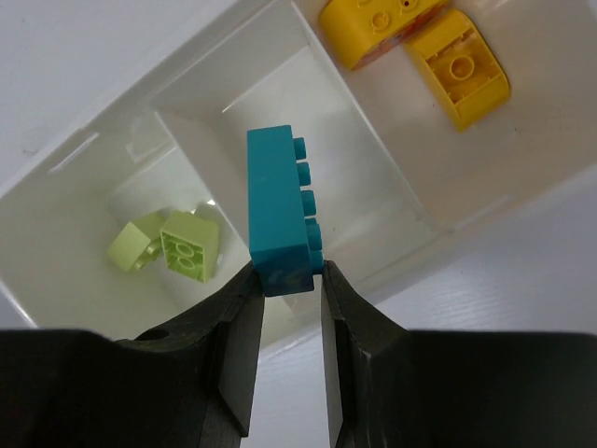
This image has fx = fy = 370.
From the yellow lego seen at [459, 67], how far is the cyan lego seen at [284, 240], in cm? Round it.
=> 16
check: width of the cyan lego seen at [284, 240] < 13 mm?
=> No.
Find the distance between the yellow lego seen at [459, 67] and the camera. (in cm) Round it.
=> 20
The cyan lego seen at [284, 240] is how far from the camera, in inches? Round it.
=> 5
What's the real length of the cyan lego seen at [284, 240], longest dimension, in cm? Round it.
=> 7
